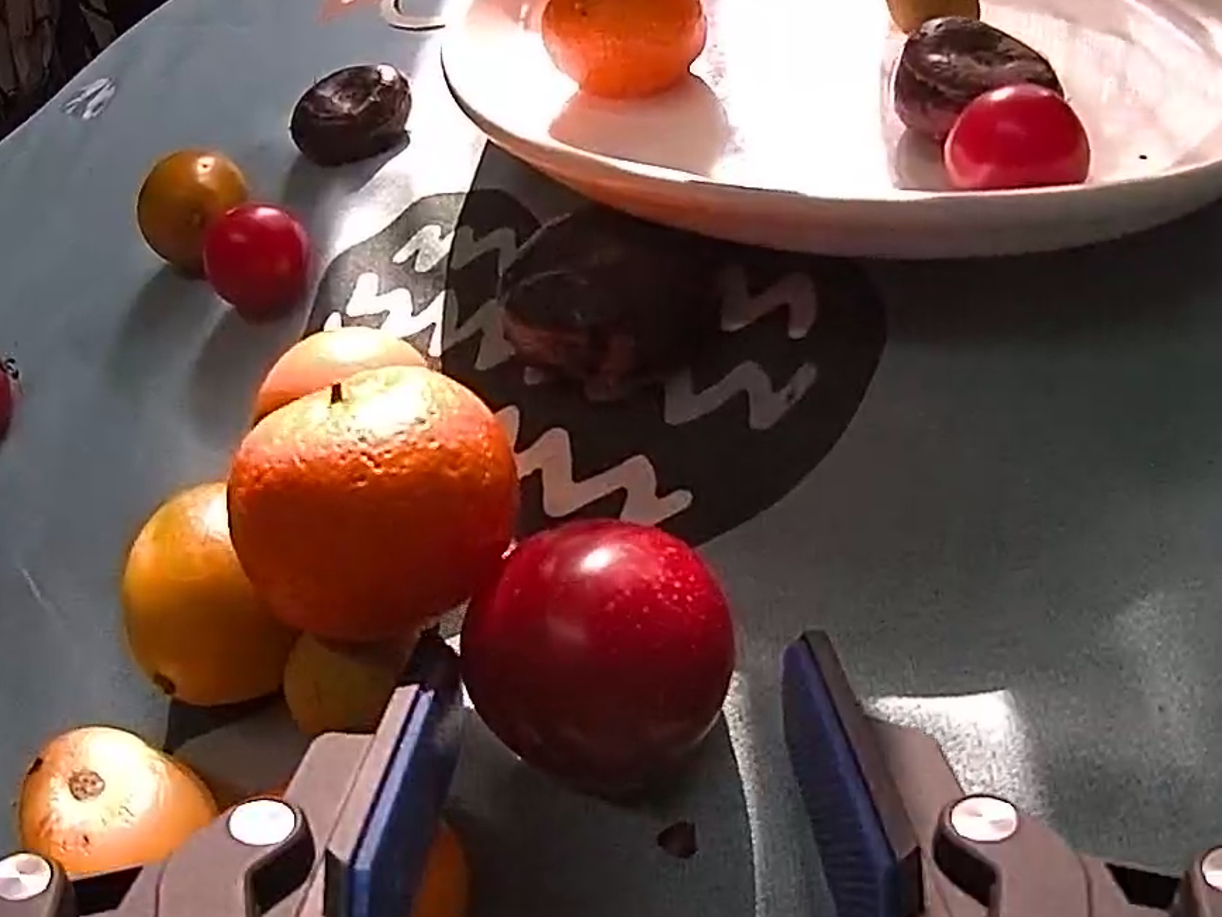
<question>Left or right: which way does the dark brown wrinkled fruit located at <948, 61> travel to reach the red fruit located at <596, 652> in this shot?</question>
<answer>left</answer>
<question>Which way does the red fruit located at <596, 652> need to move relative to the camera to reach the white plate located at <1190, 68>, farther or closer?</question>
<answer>farther</answer>
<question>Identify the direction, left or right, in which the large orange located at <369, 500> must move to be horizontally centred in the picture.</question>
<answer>right</answer>
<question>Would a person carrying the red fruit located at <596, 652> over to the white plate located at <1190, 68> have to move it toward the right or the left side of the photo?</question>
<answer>right</answer>
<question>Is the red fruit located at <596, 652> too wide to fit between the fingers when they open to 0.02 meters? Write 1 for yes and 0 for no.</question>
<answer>1</answer>
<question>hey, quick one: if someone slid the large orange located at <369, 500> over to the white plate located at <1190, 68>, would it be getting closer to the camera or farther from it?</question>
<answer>farther</answer>
